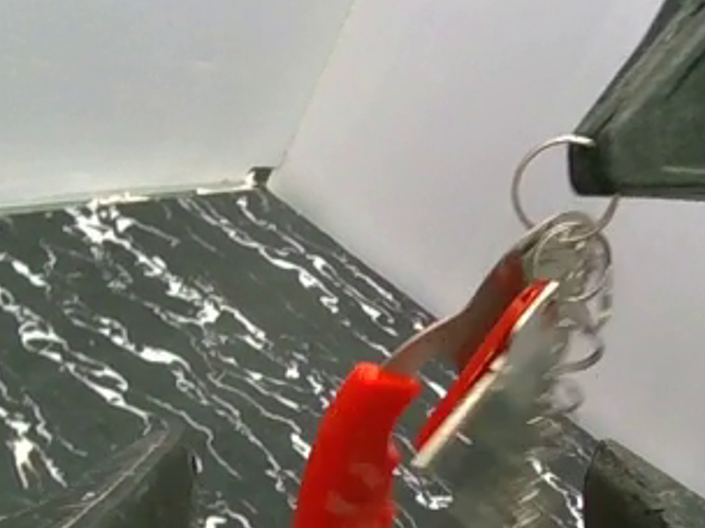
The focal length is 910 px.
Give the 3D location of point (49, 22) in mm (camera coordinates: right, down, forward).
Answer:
(-214, -171, 672)

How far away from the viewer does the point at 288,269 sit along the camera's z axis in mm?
807

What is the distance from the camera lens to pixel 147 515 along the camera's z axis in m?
0.12

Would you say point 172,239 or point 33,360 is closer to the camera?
point 33,360

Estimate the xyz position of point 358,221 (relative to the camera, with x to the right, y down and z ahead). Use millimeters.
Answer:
(7, -43, 958)

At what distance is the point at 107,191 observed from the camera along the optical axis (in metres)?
0.79

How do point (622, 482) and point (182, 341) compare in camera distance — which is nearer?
point (622, 482)

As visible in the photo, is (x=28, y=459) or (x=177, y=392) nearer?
(x=28, y=459)

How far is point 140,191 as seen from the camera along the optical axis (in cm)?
81.5

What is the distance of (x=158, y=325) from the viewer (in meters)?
0.64

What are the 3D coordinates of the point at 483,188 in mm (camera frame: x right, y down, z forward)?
(126, -71, 877)

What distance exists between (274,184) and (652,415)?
0.47 metres

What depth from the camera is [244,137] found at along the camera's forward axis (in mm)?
926

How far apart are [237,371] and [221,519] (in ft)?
0.50

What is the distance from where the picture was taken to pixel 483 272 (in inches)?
34.91

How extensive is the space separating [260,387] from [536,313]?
461 mm

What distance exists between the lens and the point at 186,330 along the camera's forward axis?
0.65 m

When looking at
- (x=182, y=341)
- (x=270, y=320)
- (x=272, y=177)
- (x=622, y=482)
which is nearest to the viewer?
(x=622, y=482)

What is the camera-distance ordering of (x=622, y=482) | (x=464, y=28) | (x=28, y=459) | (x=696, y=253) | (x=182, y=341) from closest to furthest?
(x=622, y=482), (x=28, y=459), (x=182, y=341), (x=696, y=253), (x=464, y=28)

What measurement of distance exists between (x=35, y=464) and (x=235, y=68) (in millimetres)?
480

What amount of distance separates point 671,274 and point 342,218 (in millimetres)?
344

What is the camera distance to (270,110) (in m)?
0.94

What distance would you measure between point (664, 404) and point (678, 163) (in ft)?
2.17
